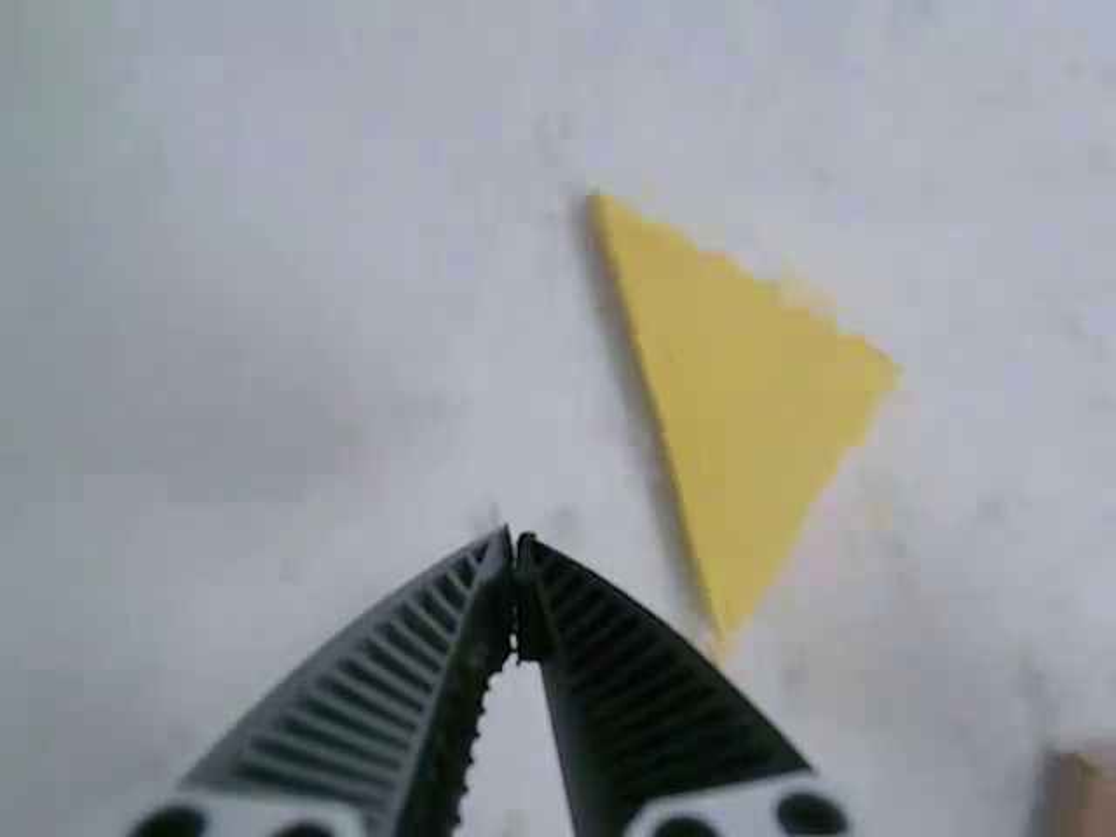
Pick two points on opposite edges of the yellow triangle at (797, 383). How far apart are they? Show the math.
Real span ≈ 5.0 cm
Endpoints: (654, 427), (888, 356)
Span in the image = √((888 - 654)² + (427 - 356)²) = 245 px
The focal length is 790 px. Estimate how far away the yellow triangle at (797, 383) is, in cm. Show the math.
Depth = focal length · real span / span in the image = 790 · 5.0 / 245 = 16.1 cm
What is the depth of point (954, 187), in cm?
15.5
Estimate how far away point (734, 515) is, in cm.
17.0
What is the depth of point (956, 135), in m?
0.153
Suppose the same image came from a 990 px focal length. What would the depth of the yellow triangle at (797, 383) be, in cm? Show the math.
Depth = focal length · real span / span in the image = 990 · 5.0 / 245 = 20.2 cm
